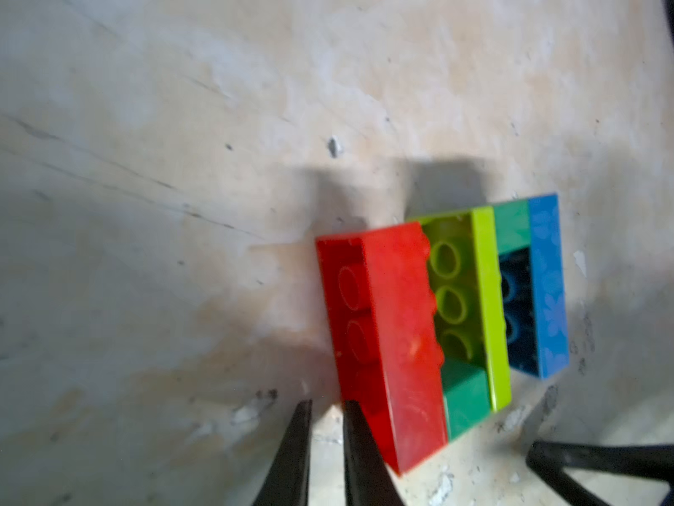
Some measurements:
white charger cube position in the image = No white charger cube visible
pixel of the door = No door visible
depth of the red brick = 75 millimeters
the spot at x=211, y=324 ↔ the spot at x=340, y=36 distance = 101 millimeters
